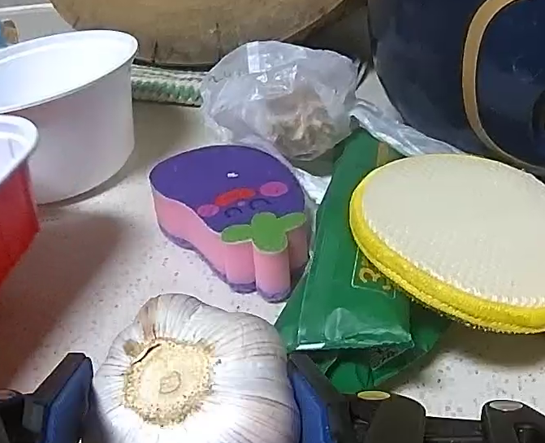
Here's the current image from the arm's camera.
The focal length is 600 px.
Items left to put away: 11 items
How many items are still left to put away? 11 items are left.
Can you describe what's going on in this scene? A gripper is at the bottom edge of the view, with a garlic bulb between its fingers, above a pale speckled counter. Around it are a sponge with a smiling face, a folded green packet, a round pad with a yellow rim and some plastic containers. A clear bag and a large dark blue object sit further back.
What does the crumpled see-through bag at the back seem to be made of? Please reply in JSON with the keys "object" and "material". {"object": "crumpled see-through bag", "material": "plastic"}
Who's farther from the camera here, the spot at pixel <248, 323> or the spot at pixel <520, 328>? spot at pixel <520, 328>
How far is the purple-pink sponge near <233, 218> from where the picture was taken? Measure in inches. 11.6
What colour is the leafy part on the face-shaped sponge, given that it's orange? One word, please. Green
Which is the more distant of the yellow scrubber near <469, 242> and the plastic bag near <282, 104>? plastic bag
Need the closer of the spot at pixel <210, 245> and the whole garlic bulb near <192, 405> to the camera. whole garlic bulb near <192, 405>
